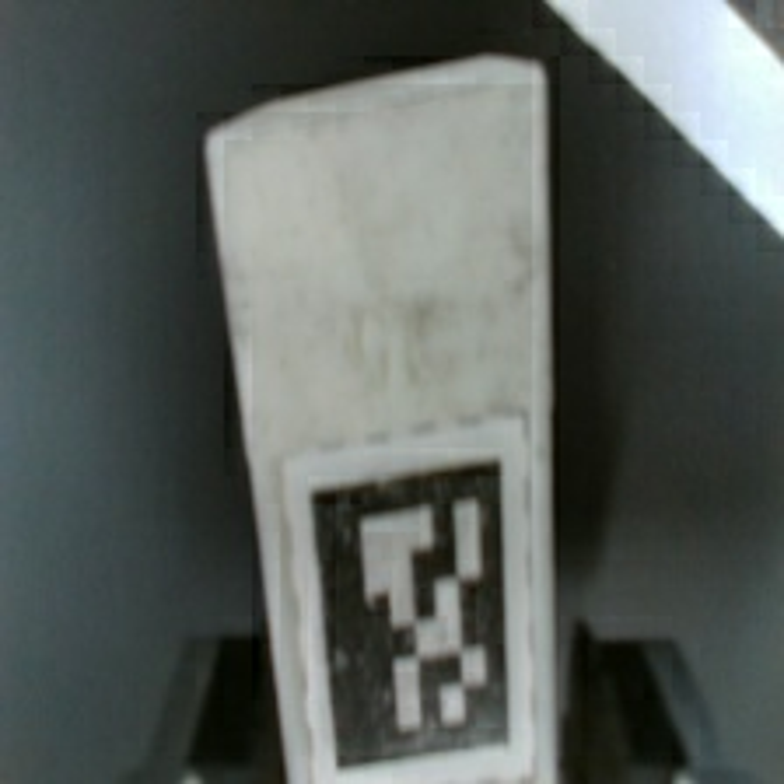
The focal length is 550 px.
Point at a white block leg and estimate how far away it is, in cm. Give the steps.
Pixel: (386, 316)
Edges: (243, 425), (551, 421)
Span in the image = √((551 - 243)² + (425 - 421)²) = 308 px
Real span ≈ 3.4 cm
Distance = focal length × real span / span in the image = 550 × 3.4 / 308 = 6.1 cm
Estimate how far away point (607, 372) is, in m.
0.09
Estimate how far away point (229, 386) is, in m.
0.09
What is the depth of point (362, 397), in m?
0.06
